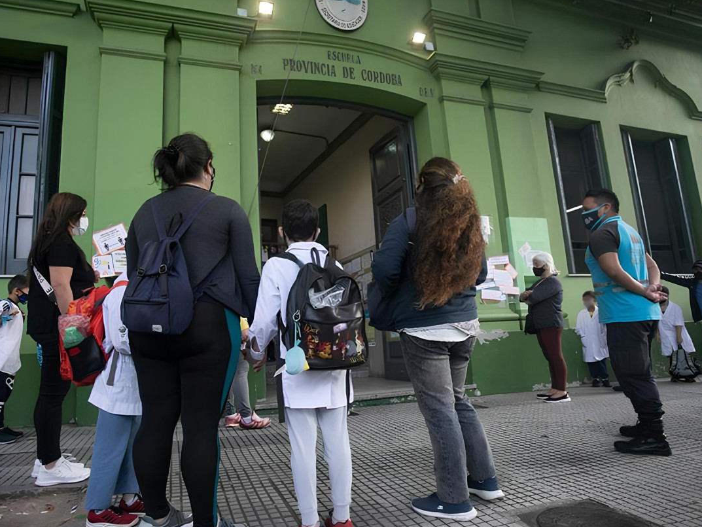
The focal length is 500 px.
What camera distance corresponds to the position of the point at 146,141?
18.5ft

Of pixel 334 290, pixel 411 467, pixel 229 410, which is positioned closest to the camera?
pixel 334 290

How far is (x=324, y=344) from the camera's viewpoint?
82.6 inches

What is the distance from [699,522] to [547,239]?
5.48 meters

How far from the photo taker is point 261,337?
2.27m

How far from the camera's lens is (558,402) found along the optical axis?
551cm

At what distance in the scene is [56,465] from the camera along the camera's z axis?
313 cm

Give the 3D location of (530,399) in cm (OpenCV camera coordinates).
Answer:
(215, 162, 592)

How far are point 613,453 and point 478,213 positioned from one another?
6.71 feet

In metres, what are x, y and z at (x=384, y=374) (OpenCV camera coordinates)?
(0.56, 1.85, 8.28)

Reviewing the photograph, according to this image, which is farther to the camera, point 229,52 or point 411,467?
point 229,52

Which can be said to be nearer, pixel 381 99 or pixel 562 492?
pixel 562 492

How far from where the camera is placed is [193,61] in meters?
5.97

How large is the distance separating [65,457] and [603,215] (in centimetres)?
418

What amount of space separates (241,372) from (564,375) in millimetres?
3590

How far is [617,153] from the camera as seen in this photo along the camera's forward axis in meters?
8.41

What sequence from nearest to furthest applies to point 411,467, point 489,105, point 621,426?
1. point 411,467
2. point 621,426
3. point 489,105

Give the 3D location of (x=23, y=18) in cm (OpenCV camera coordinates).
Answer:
(-360, -270, 569)

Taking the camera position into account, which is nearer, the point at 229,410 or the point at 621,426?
the point at 621,426

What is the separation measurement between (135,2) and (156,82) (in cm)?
89

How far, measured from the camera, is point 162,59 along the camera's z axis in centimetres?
587

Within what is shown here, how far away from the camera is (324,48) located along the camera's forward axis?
670 centimetres

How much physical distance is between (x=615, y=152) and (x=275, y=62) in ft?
19.0
